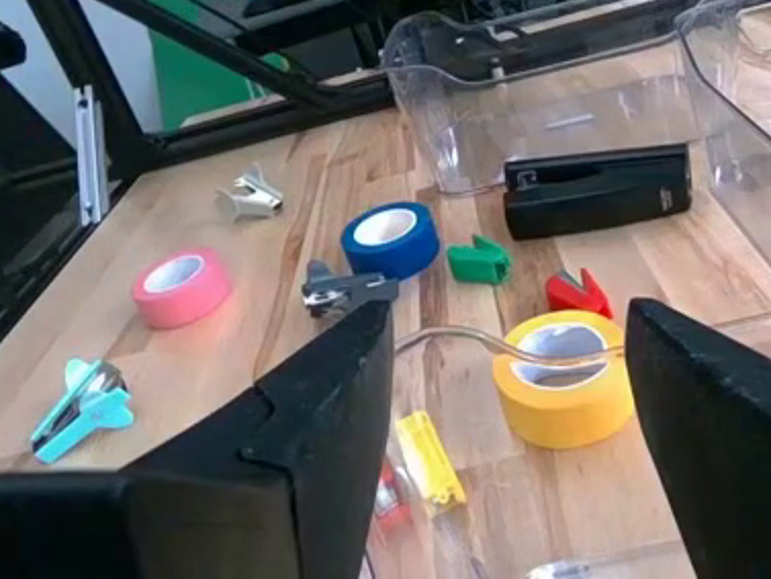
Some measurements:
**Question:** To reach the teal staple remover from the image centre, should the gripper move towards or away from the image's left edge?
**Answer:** towards

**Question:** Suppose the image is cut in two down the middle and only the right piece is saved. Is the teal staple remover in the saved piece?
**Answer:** no

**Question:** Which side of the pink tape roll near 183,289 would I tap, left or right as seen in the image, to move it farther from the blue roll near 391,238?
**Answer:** right

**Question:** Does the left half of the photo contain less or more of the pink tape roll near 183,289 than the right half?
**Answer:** more

